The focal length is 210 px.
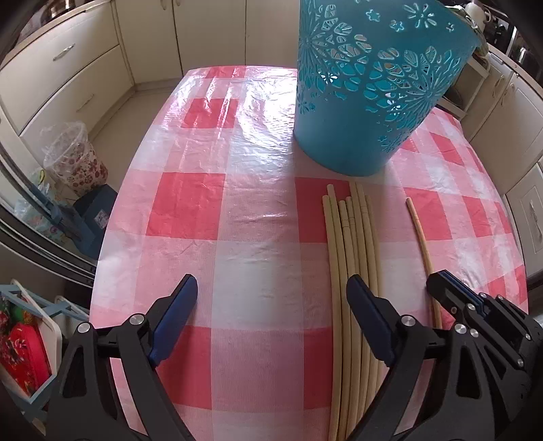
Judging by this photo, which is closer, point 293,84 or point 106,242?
point 106,242

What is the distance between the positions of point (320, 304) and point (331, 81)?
0.459 feet

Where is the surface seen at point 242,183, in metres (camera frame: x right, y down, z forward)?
(-0.021, -0.028, 0.158)

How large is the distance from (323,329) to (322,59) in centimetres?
16.5

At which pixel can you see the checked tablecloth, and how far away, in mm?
[190,209], 144 mm

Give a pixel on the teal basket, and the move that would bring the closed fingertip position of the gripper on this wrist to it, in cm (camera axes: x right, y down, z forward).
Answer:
(367,88), offset (5.6, -11.1, -3.7)

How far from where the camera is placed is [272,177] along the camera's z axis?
16.3 centimetres

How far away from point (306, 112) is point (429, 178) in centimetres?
16.1

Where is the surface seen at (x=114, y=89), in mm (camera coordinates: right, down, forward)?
(-892, -756, 767)

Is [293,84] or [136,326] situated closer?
[136,326]

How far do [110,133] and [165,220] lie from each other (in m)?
1.114

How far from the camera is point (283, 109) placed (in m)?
0.207

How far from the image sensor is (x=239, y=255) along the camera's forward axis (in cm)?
13.3

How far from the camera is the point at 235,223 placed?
0.143 m

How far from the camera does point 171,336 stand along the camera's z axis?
7.6 centimetres

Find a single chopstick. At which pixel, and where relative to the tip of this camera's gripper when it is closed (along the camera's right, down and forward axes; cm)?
(420, 234), offset (13.1, -2.2, 1.6)

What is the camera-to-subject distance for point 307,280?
0.129m

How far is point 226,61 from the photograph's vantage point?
0.838 metres

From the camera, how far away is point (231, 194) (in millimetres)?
153

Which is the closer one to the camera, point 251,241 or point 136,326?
point 136,326
